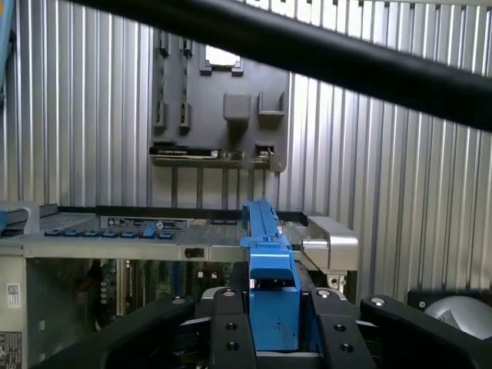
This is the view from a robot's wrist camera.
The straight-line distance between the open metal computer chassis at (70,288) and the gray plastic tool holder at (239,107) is 12.5 inches.
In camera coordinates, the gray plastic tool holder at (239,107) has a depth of 12.7 inches.
